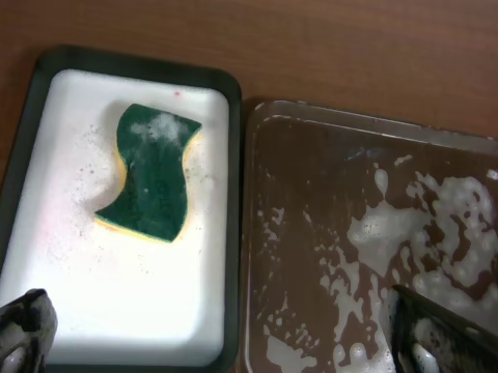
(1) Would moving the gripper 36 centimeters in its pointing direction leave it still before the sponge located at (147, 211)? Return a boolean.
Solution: False
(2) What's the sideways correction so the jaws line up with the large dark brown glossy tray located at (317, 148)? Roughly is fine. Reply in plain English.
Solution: Maybe 11 centimeters to the right.
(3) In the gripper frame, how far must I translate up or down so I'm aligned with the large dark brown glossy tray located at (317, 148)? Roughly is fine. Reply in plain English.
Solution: You'd move 5 centimeters down.
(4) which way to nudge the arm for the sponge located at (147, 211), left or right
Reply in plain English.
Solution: For the sponge located at (147, 211), it's left.
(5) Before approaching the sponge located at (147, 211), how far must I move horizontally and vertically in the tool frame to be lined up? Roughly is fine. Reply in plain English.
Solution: The gripper should go 6 centimeters to the left and 7 centimeters down.
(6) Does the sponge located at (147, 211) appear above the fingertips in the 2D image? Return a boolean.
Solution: True.
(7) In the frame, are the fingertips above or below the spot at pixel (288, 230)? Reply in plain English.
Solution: In the frame, the fingertips are below the spot at pixel (288, 230).
